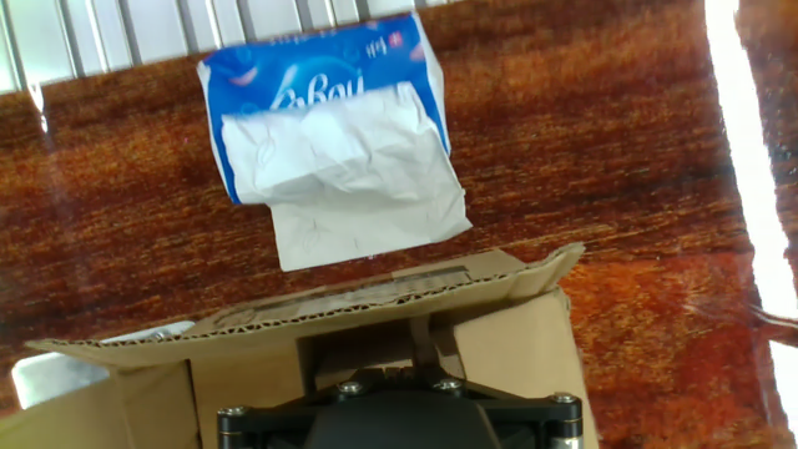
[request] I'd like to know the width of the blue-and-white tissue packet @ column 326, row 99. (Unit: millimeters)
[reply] The blue-and-white tissue packet @ column 326, row 99 measures 144 millimeters across.
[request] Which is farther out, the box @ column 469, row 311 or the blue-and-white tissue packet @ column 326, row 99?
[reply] Seen from the camera, of the box @ column 469, row 311 and the blue-and-white tissue packet @ column 326, row 99 the further one is the blue-and-white tissue packet.
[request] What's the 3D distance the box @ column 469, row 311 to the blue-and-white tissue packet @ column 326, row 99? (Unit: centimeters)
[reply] Taking depth into account, the box @ column 469, row 311 and the blue-and-white tissue packet @ column 326, row 99 are 16.4 centimeters apart.
